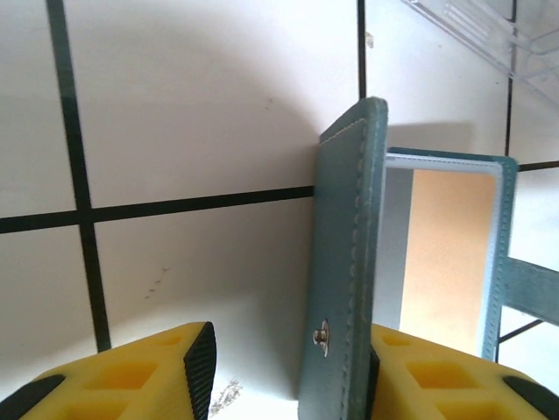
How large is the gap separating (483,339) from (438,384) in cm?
9.3

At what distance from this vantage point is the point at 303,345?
5.23 inches

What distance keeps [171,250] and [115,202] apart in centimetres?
2.2

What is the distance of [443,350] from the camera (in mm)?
74

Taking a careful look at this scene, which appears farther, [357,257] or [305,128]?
[305,128]

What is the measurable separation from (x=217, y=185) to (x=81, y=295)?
0.165 feet

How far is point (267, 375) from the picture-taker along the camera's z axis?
0.423ft

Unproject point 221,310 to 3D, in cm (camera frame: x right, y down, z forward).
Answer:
(-2.0, 3.4, 11.7)

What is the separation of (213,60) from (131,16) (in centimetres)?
2.5

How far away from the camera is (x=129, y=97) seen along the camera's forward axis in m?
0.097

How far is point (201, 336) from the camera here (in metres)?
0.081

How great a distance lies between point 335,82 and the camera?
12.8 cm

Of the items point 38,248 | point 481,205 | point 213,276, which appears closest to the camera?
point 38,248

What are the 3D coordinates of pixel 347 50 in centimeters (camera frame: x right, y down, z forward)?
(2.5, -6.0, 12.9)

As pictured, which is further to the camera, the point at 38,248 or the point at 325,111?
the point at 325,111

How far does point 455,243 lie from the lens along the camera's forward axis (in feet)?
0.441

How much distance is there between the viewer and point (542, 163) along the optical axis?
0.662 ft
